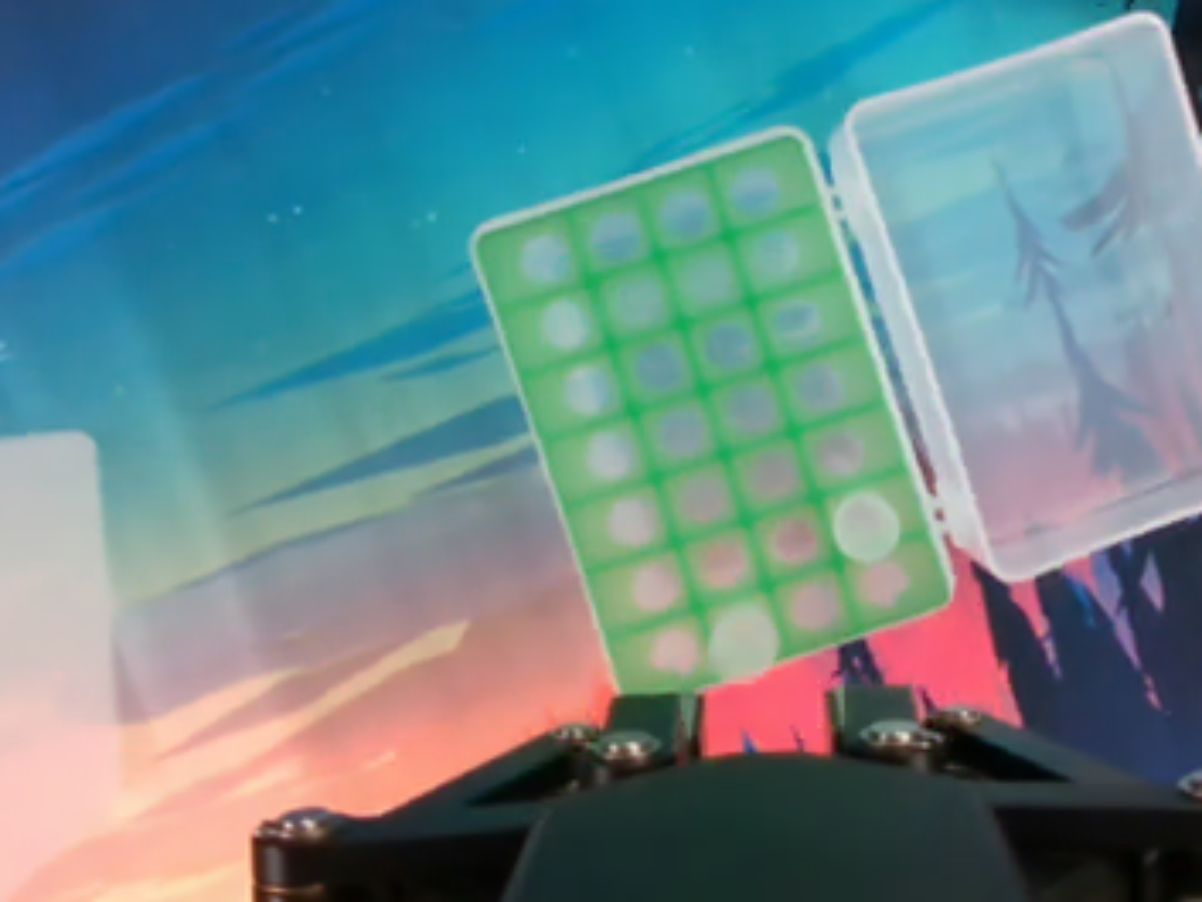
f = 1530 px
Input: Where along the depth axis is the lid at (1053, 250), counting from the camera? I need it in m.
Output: 0.506 m
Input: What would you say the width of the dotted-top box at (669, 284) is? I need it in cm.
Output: 8.4 cm
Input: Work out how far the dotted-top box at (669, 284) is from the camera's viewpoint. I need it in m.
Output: 0.370 m
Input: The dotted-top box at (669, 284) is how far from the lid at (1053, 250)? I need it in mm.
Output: 180 mm
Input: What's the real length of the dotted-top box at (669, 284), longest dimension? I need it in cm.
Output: 12.1 cm
